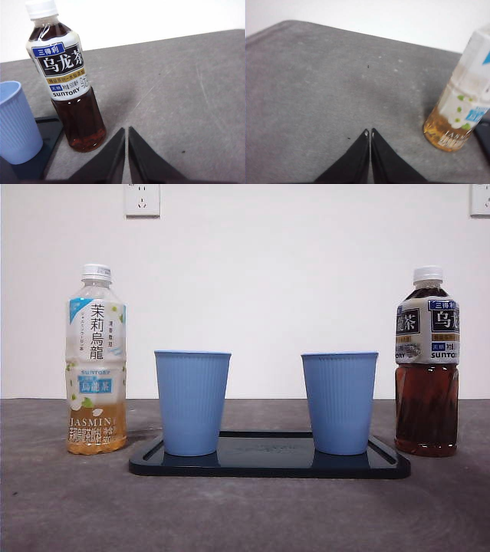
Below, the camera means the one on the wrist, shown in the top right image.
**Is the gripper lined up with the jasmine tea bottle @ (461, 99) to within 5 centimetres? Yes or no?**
no

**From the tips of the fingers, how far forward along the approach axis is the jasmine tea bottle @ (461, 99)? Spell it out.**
ten centimetres

